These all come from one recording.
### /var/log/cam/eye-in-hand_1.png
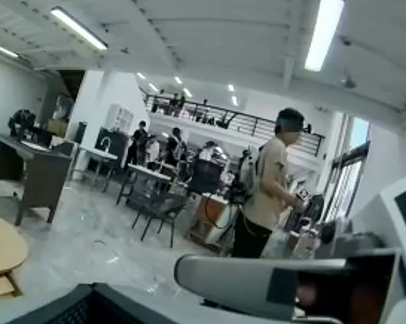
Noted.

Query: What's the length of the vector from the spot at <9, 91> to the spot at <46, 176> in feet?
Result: 13.9
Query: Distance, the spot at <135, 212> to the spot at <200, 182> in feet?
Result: 4.0
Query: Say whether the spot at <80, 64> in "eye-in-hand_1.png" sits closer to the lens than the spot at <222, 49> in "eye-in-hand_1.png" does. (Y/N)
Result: N
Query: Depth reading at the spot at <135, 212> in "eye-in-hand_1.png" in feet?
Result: 12.5
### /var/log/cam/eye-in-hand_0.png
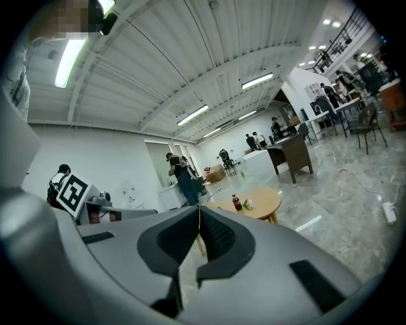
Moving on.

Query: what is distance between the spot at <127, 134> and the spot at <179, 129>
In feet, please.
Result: 7.6
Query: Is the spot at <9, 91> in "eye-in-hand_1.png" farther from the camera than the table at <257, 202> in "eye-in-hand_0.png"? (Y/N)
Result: Y
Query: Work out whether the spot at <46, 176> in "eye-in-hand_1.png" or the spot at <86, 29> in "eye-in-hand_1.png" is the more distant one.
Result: spot at <86, 29> in "eye-in-hand_1.png"
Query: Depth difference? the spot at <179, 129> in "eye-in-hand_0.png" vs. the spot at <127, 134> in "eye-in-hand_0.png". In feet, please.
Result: 6.3
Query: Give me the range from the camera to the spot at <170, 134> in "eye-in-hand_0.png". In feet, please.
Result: 14.0
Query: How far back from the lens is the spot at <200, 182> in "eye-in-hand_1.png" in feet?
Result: 13.1
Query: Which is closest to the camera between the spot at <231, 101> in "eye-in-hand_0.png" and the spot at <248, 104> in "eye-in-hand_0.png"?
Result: spot at <231, 101> in "eye-in-hand_0.png"
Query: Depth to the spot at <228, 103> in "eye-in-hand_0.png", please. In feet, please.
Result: 11.6
